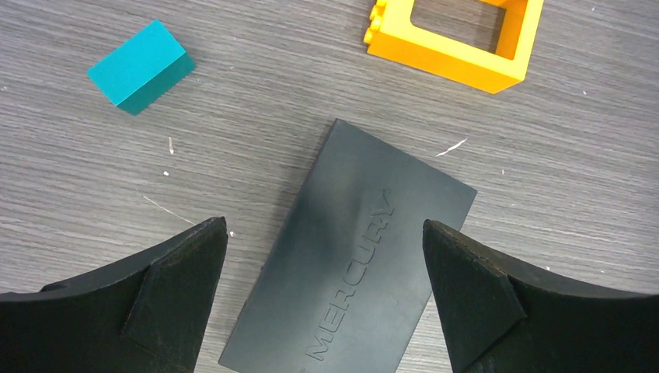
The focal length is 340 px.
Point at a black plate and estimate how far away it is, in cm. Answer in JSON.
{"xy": [335, 305], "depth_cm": 19.7}
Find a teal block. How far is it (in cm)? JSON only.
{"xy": [143, 69], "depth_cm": 18.5}
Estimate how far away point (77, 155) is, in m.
0.203
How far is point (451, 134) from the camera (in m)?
0.233
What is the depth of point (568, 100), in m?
0.245
